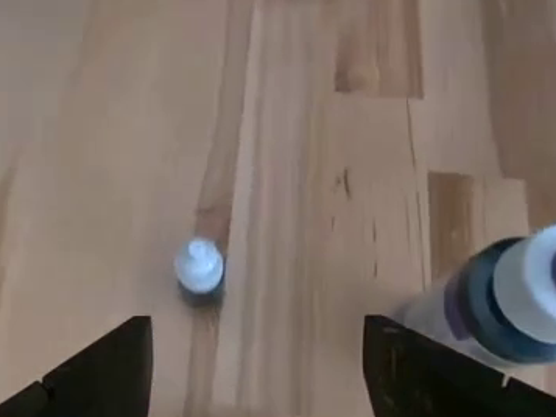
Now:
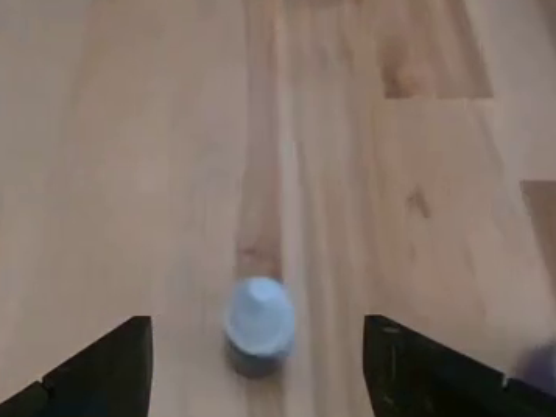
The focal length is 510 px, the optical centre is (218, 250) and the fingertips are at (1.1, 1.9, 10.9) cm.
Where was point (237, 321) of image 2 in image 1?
[184, 268]
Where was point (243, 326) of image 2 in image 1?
[188, 271]
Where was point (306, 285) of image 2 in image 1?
[247, 241]
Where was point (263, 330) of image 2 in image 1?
[204, 274]
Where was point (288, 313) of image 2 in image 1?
[227, 261]
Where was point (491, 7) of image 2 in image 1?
[440, 12]
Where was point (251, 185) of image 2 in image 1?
[214, 160]
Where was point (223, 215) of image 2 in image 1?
[189, 181]
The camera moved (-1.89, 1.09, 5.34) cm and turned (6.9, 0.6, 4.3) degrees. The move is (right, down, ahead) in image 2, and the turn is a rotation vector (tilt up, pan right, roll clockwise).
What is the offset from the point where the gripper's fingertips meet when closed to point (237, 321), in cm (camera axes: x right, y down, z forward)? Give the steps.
Same point in image 1: (184, 268)
Lens distortion: small
With the camera's turn undone = (184, 268) rotated by (-6.9, -0.6, -4.3) degrees = (182, 333)
Shift in x = 182 − 237 = -55 px
Pixels from centre = 182 − 218 = -36 px
Depth = (focal length × move right − pixels from centre × move ahead) ÷ shift = (510 × (-1.89) − (-36) × 5.34) ÷ (-55) = (-963.9 − (-192.24)) ÷ (-55) = -771.66 ÷ (-55) = 14.0 cm
Right of the camera = (x − centre x) × depth ÷ focal length = (237 − 218) × 14.0 ÷ 510 = 0.5 cm
Down from the camera = (y − centre y) × depth ÷ focal length = (321 − 250) × 14.0 ÷ 510 = 1.9 cm
Offset = (right, down, depth) − fingertips = (0.5, 1.9, 14.0) − (1.1, 1.9, 10.9) = (-0.6, 0.0, 3.1) cm
Between the fingers? no
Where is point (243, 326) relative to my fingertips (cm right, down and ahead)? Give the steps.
Same point in image 1: (188, 271)
Lens distortion: small
With the camera's turn undone = (188, 271) rotated by (-6.9, -0.6, -4.3) degrees = (186, 336)
Shift in x = 186 − 243 = -57 px
Pixels from centre = 186 − 218 = -32 px
Depth = (focal length × move right − pixels from centre × move ahead) ÷ shift = (510 × (-1.89) − (-32) × 5.34) ÷ (-57) = (-963.9 − (-170.88)) ÷ (-57) = -793.02 ÷ (-57) = 13.9 cm
Right of the camera = (x − centre x) × depth ÷ focal length = (243 − 218) × 13.9 ÷ 510 = 0.7 cm
Down from the camera = (y − centre y) × depth ÷ focal length = (326 − 250) × 13.9 ÷ 510 = 2.1 cm
Offset = (right, down, depth) − fingertips = (0.7, 2.1, 13.9) − (1.1, 1.9, 10.9) = (-0.4, 0.2, 3.0) cm
Between the fingers? no
